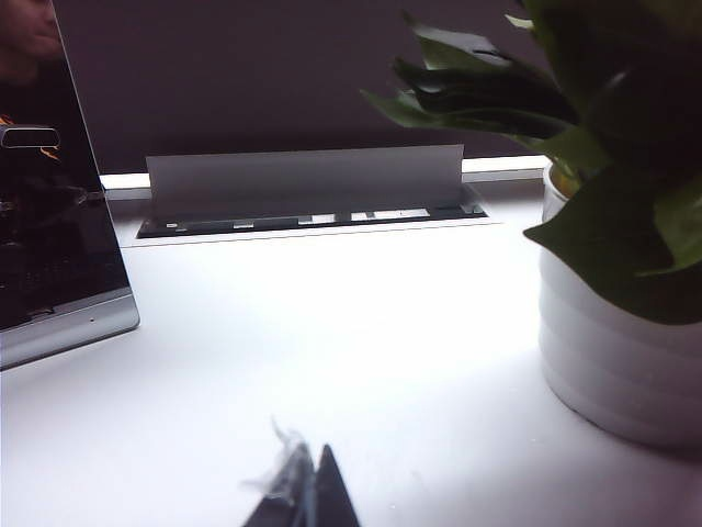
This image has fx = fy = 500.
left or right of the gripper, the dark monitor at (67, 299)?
left
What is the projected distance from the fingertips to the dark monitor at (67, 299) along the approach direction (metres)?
0.223 m
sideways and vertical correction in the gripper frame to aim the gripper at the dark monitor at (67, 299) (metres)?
left by 0.194 m; down by 0.108 m
